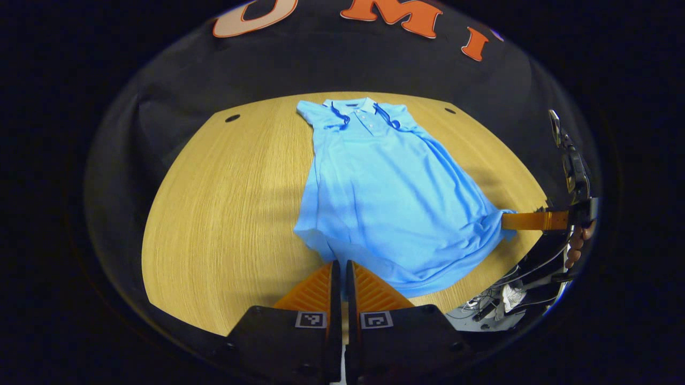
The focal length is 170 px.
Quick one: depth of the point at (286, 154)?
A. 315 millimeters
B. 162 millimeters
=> A
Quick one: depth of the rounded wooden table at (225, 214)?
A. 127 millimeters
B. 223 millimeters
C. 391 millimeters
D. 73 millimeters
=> B
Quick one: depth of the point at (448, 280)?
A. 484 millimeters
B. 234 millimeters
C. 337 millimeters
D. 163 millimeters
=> D
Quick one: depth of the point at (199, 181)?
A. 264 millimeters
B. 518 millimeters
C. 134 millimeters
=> A
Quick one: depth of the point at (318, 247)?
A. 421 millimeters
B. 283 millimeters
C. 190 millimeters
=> C
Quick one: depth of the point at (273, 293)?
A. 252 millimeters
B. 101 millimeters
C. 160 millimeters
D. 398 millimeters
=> C
